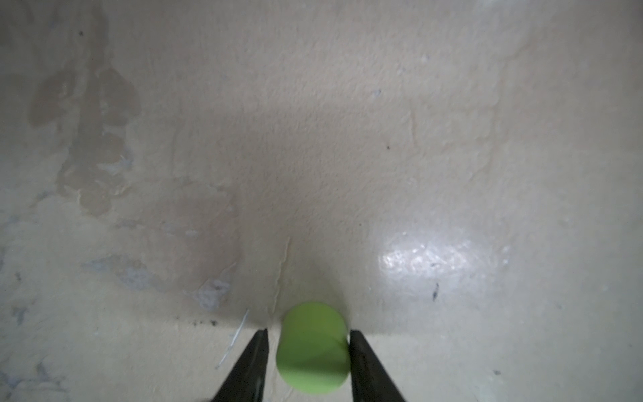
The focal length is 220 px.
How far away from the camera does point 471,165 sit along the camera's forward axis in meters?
0.08

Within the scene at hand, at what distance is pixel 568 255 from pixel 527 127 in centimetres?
5.1

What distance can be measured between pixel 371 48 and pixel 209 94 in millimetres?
59

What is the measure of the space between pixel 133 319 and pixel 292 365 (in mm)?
84

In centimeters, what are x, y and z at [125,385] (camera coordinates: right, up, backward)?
(-10.0, -9.8, -12.3)

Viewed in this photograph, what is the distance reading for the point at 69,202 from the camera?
0.322 feet

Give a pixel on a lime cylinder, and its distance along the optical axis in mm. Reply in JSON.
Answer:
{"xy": [313, 351], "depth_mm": 86}

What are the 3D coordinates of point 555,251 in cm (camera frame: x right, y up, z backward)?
(9.6, -2.1, -8.7)

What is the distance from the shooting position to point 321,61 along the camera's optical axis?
77 millimetres

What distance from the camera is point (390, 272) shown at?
9.4 centimetres

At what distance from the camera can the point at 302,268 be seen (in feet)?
0.32

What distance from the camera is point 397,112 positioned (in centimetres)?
7.9

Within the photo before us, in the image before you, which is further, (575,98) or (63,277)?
(63,277)

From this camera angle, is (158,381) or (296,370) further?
(158,381)

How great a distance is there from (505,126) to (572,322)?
3.32 inches

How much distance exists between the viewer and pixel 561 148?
78mm

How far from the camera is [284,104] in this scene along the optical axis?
0.08 metres

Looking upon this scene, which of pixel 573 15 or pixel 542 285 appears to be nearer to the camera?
pixel 573 15
